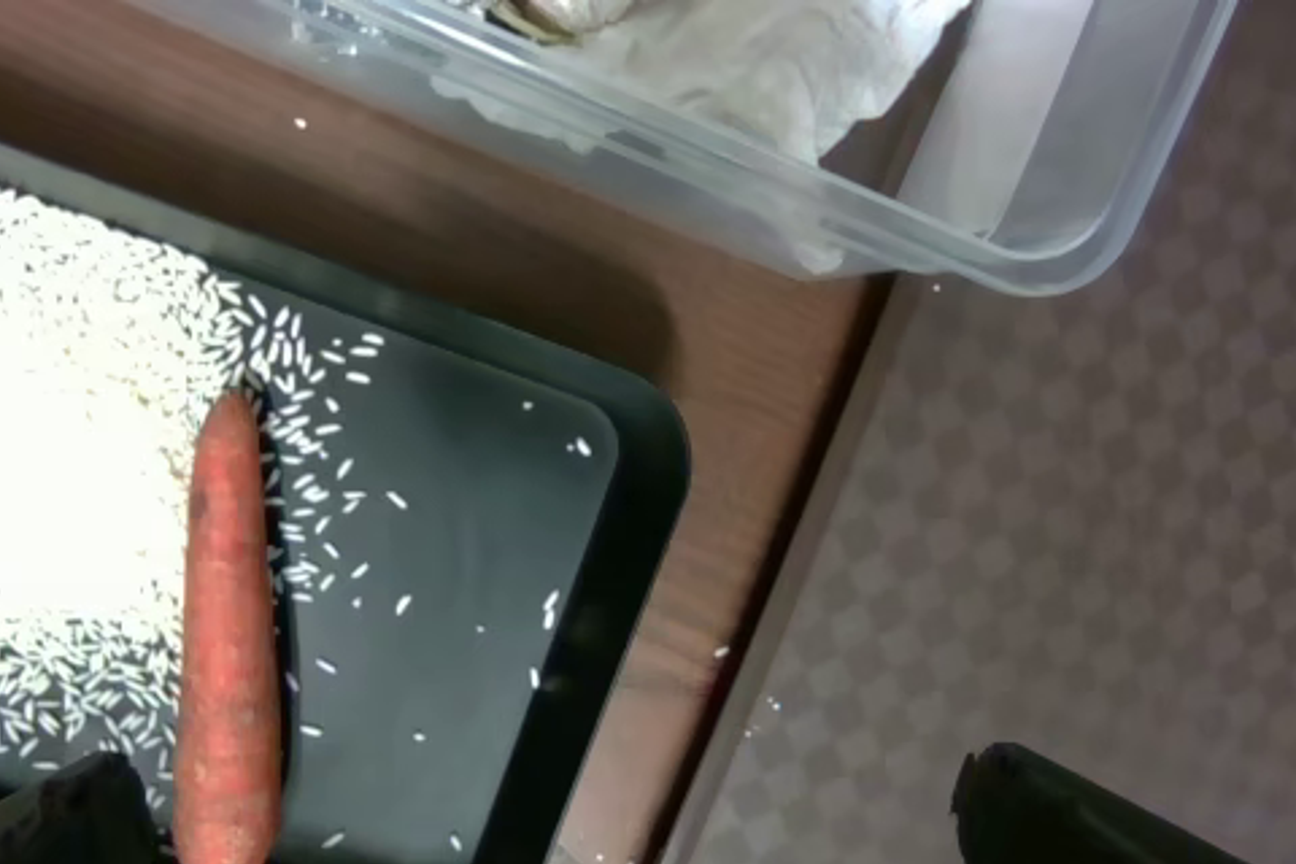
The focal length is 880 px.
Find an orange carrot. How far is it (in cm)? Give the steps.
Pixel: (230, 706)
Edge pixels: (184, 641), (271, 641)
Size in the image = 271 − 184 = 87 px
Physical size ≈ 2.2 cm
Depth = focal length × physical size / size in the image = 880 × 2.2 / 87 = 22.3 cm
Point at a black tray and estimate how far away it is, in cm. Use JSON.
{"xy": [535, 517], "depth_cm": 25.5}
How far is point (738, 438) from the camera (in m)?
0.26
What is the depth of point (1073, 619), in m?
0.28
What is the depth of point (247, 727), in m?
0.23
